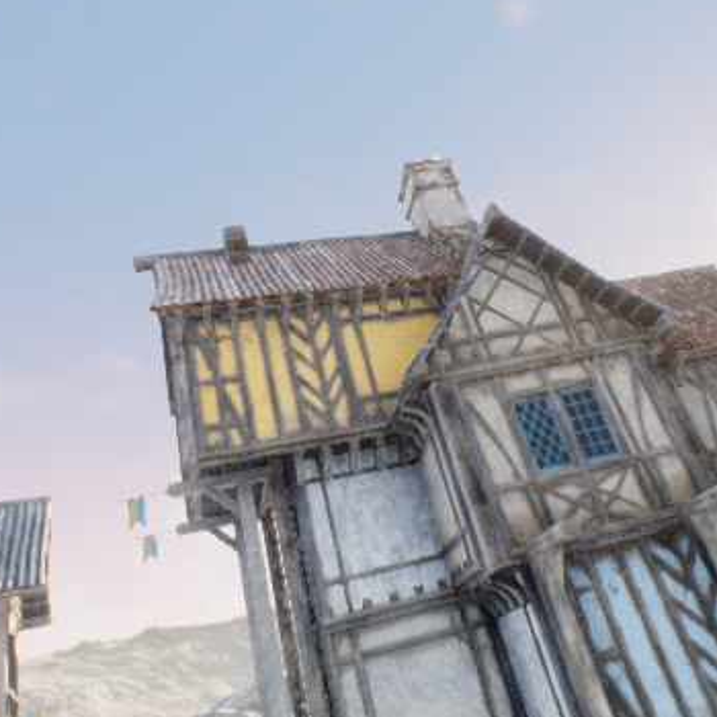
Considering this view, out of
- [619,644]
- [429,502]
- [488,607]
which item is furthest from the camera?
[429,502]

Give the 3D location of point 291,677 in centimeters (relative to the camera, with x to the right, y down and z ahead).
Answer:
(-131, 625, 1356)

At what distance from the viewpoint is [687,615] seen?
32.9ft

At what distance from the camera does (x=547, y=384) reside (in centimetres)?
1133

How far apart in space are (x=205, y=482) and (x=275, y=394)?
2.02 m

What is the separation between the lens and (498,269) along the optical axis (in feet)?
40.8

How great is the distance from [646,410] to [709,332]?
3388mm

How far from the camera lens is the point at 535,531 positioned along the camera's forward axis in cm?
1020

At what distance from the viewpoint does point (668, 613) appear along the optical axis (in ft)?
32.9

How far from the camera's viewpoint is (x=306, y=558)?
11757mm

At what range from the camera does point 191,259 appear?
15924 millimetres

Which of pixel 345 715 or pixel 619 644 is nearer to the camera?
pixel 619 644

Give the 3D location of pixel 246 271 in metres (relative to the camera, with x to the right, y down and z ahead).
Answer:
(-2.55, -2.03, 14.95)

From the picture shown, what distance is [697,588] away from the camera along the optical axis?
10187mm

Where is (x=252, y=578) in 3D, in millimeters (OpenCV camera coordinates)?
(-1808, 3746, 11648)

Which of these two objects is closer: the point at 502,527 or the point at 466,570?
the point at 502,527

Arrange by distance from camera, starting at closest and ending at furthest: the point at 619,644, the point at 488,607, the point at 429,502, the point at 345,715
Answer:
the point at 619,644 → the point at 345,715 → the point at 488,607 → the point at 429,502

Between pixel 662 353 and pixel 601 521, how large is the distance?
4135 millimetres

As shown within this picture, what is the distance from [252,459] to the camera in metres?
12.2

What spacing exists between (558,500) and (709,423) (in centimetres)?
433

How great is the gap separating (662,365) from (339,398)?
6.47 meters

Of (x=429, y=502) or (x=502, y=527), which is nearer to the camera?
(x=502, y=527)

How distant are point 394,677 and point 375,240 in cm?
1020
